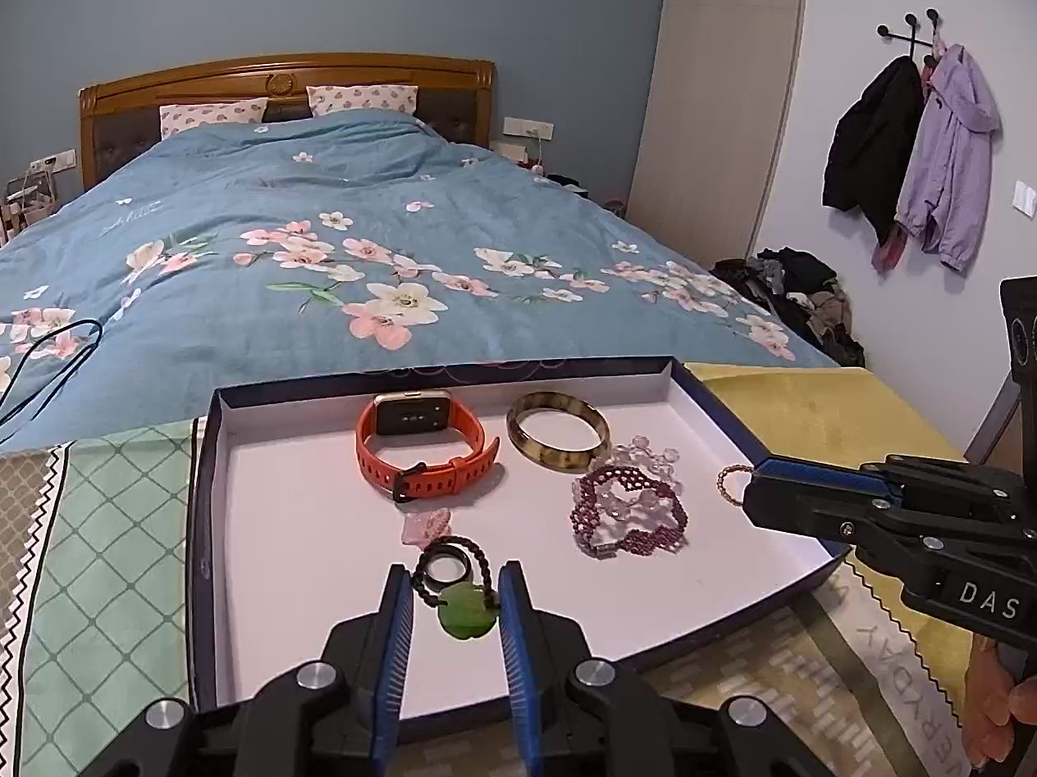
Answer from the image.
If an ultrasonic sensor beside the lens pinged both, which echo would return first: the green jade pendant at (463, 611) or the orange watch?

The green jade pendant

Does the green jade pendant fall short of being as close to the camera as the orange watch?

No

